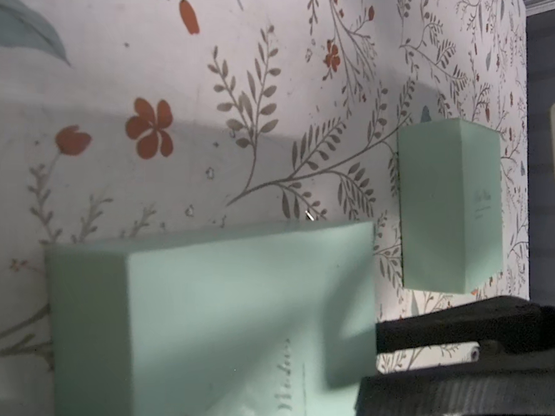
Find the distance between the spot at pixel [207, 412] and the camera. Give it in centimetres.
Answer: It's roughly 8.7 centimetres from the lens.
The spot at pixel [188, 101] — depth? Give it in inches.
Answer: It's 5.1 inches away.
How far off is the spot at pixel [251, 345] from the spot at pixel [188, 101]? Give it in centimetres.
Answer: The distance is about 7.2 centimetres.
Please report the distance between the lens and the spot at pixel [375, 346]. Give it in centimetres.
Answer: Around 14.4 centimetres.
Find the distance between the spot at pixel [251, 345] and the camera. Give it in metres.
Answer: That's 0.098 metres.
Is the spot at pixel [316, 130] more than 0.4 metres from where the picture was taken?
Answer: No
